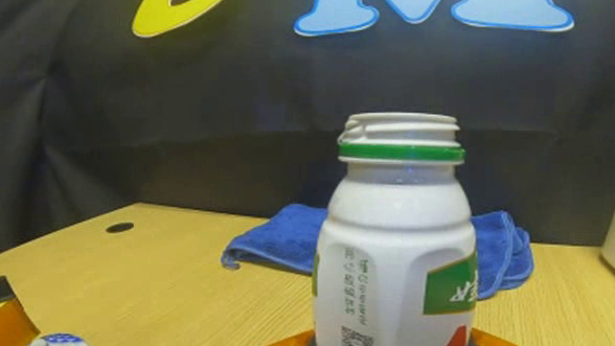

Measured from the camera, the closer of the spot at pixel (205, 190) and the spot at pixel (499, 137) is the spot at pixel (499, 137).
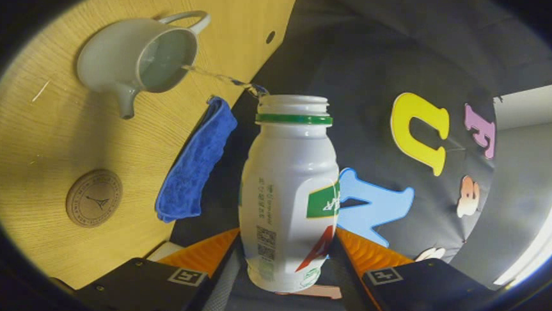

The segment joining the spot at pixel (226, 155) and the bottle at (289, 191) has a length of four hundred eleven millimetres.
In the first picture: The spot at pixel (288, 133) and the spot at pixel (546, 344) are four hundred twenty-eight millimetres apart.
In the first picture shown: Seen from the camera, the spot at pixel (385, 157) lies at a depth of eighty-nine millimetres.
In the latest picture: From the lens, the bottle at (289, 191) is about ninety millimetres away.
